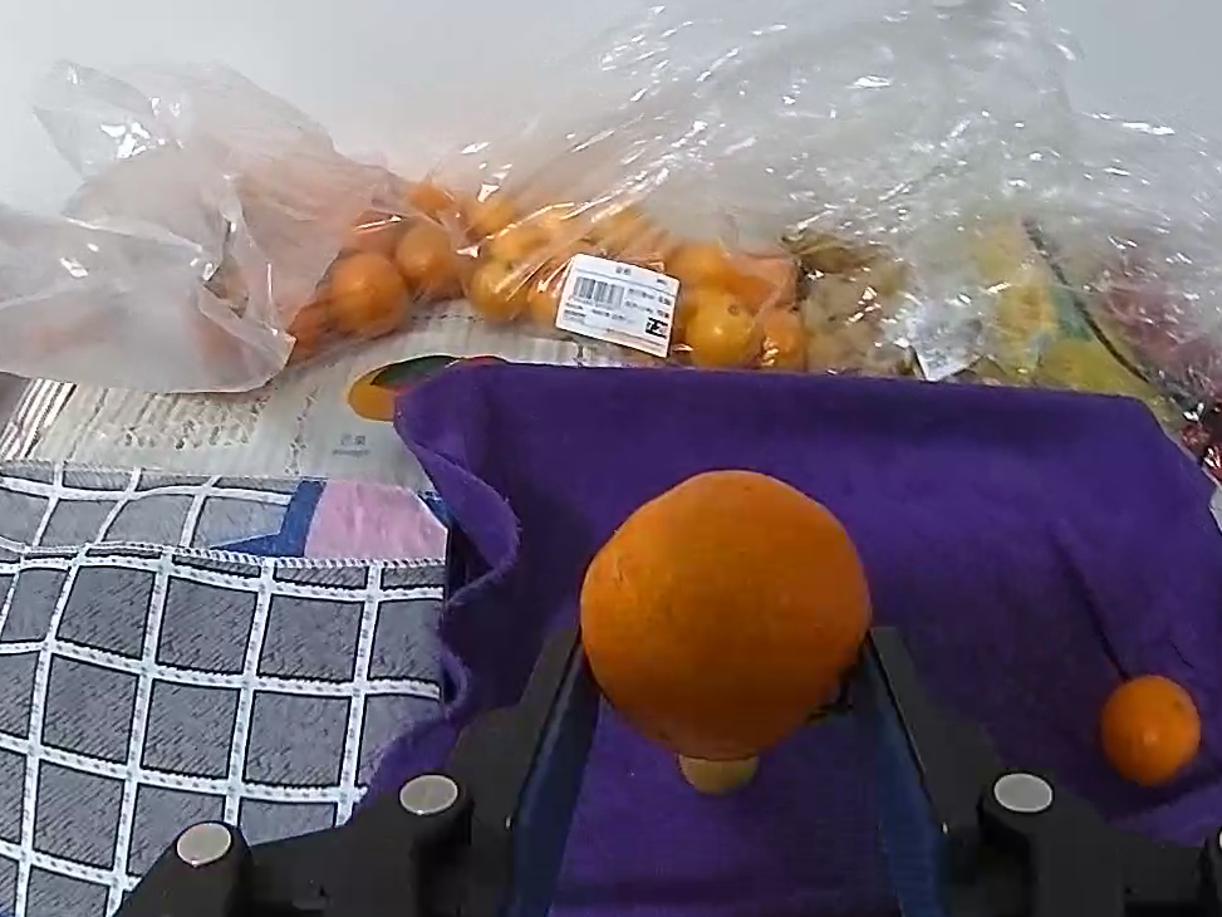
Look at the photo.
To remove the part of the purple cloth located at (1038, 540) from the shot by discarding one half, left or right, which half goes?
Right
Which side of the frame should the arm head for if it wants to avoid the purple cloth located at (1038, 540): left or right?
Left
